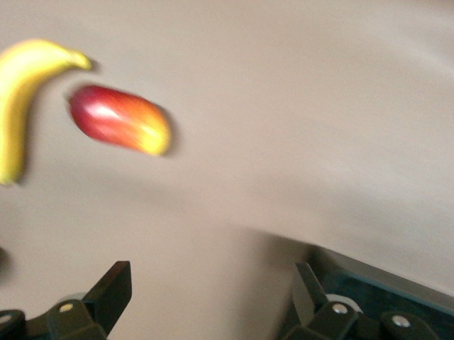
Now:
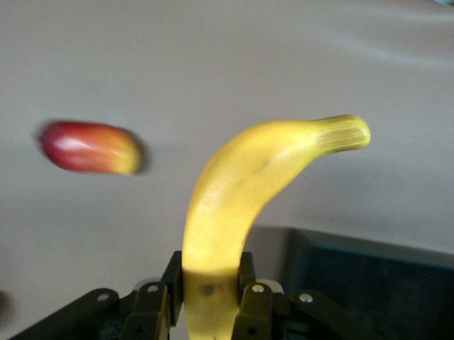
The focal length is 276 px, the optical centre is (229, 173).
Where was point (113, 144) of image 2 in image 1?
[145, 119]
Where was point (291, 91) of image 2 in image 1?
[345, 98]
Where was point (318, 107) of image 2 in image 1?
[372, 120]
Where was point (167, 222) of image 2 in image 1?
[185, 213]
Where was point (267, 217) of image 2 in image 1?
[292, 229]
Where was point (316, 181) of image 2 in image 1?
[353, 201]
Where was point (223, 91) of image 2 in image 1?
[271, 84]
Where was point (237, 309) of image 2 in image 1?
moved
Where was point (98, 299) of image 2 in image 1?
on the gripper
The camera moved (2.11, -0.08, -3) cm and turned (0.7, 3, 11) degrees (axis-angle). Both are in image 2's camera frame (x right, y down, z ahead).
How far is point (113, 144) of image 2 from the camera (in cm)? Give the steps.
Same point in image 1: (145, 119)
Lens distortion: small
Without the rotation = (145, 119) rotated by (-0.7, -3, -11) degrees = (121, 140)
Parallax in x = 121 - 113 = 8 px, too small to triangulate
Estimated depth ≈ 32.8 cm
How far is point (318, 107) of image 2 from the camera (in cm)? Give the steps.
Same point in image 1: (372, 120)
Lens distortion: small
Without the rotation = (372, 120) rotated by (-0.7, -3, -11) degrees = (342, 100)
Parallax in x = 342 - 318 = 24 px
Pixels from centre = 342 - 229 = 113 px
Depth = (focal length * move right - pixels from centre * move ahead) / parallax = (276 * 2.11 - 113 * (-3)) / 24 = (582.36 - (-339)) / 24 = 921.36 / 24 = 38.4 cm
